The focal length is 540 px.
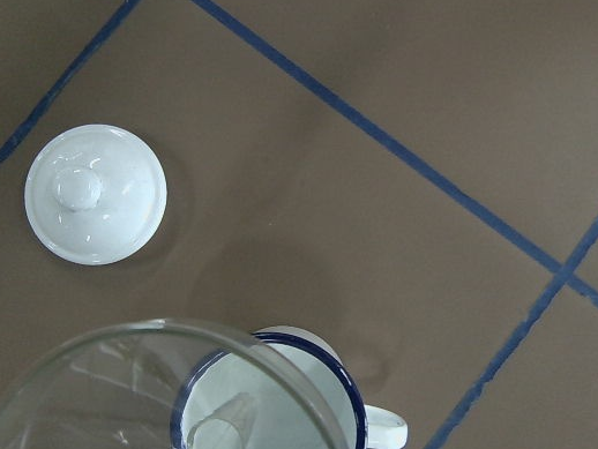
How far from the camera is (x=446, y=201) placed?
1.335 feet

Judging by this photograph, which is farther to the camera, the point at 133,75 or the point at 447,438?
the point at 133,75

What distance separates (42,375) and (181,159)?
9.35 inches

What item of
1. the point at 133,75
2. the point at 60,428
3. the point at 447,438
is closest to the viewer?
the point at 60,428

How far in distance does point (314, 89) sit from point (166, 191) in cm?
14.0

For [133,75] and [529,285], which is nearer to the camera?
[529,285]

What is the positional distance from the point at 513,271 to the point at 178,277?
0.254m

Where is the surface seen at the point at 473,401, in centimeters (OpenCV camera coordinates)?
(13.0, 13.1, 39.4)

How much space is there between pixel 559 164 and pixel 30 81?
418 millimetres

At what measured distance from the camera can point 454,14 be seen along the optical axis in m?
0.420

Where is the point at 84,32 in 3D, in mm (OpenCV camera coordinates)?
(-171, -153, 433)

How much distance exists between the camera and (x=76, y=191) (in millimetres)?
385

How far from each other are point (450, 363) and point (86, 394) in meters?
0.269

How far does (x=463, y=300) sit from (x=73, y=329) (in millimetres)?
297

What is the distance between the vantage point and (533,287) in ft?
1.306

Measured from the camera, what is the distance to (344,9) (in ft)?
1.395

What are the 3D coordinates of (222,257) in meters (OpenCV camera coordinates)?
(-0.059, 0.026, 0.413)

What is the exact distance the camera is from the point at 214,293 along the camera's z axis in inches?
16.18

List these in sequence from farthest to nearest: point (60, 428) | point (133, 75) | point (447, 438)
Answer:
1. point (133, 75)
2. point (447, 438)
3. point (60, 428)

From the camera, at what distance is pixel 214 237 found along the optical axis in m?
0.415

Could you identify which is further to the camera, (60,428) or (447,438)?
(447,438)

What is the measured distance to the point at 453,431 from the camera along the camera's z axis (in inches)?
15.47

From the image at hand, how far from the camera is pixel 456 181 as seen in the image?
408 mm
